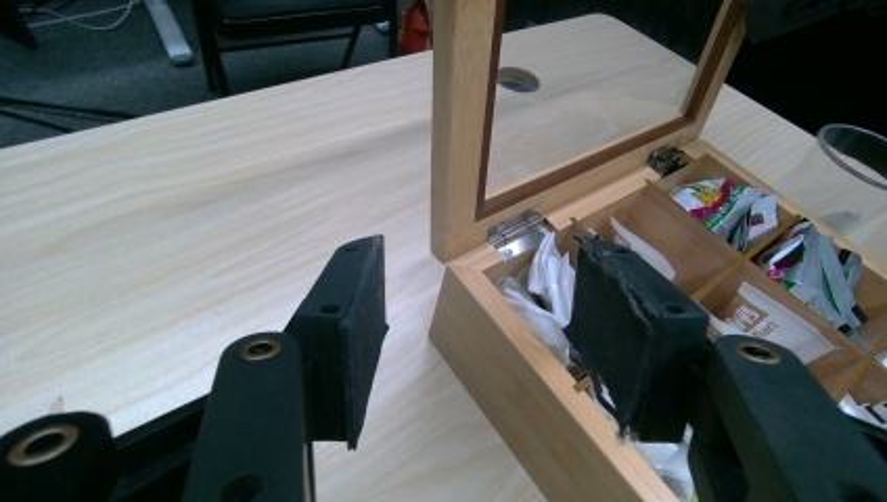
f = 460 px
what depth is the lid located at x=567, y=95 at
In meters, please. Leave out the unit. 0.230
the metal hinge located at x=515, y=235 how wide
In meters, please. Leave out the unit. 0.019
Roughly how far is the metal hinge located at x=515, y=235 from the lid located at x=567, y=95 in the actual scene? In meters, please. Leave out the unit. 0.076
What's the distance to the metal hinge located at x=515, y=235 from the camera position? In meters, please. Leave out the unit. 0.239
